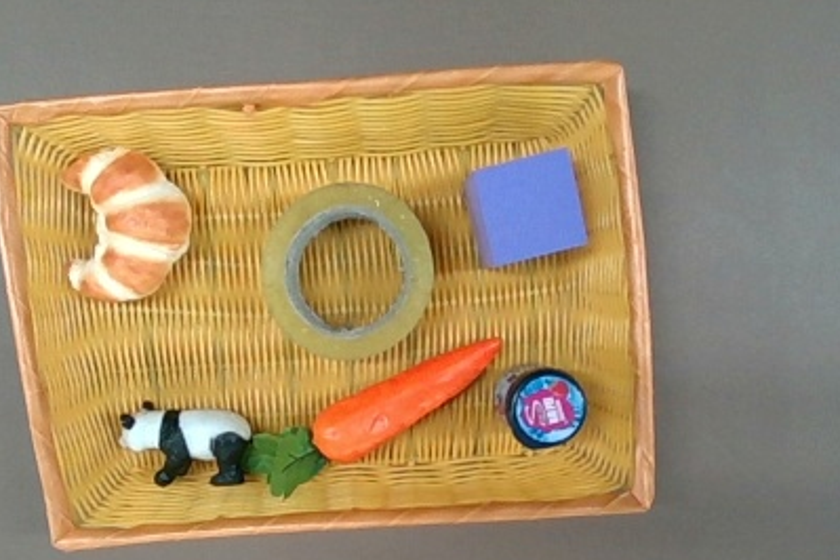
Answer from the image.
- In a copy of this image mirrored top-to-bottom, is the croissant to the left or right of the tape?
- Left
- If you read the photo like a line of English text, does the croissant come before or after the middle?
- Before
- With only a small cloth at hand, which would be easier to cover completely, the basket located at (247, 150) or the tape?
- The tape
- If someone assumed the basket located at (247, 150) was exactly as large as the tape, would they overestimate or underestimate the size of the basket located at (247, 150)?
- Underestimate
